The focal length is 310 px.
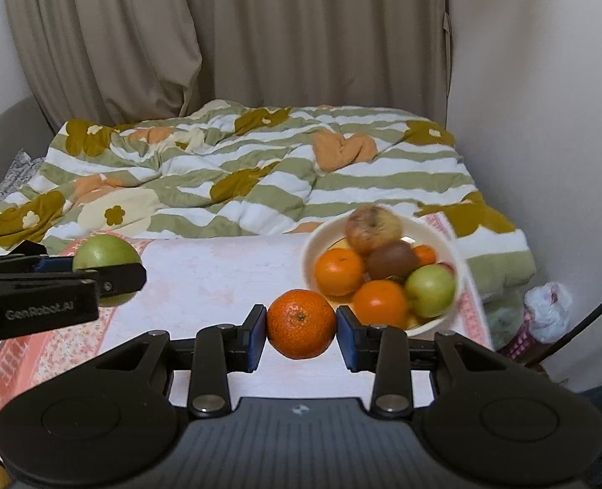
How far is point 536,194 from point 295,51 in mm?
1138

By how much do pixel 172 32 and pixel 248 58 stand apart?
38.5 centimetres

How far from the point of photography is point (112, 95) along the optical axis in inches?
47.09

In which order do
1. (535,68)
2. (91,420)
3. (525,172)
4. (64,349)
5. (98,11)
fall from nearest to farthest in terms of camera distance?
(91,420)
(64,349)
(535,68)
(525,172)
(98,11)

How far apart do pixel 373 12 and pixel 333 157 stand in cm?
78.5

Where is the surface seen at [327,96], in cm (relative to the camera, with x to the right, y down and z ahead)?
(12.8, -70.3, 137.0)

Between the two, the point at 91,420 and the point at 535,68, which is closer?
the point at 91,420

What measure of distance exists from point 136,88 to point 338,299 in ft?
4.635

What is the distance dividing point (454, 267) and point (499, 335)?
0.411 metres

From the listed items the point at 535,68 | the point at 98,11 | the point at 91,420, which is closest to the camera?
the point at 91,420

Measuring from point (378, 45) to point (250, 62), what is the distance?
594 millimetres

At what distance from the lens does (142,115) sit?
1.302 m

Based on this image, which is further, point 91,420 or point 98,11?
point 98,11

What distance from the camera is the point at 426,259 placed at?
0.366 metres

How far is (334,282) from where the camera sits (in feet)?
1.135

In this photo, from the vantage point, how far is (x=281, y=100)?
141.4 centimetres

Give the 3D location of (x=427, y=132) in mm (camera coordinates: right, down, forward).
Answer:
(472, -416, 1045)

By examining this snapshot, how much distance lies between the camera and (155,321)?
362 millimetres

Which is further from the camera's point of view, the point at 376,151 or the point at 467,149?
the point at 467,149

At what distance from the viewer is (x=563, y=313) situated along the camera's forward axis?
21.93 inches

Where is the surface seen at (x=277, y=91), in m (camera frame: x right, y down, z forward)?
(-0.110, -0.736, 1.379)

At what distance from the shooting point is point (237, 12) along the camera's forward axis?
1059mm

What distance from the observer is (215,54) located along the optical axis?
46.97 inches
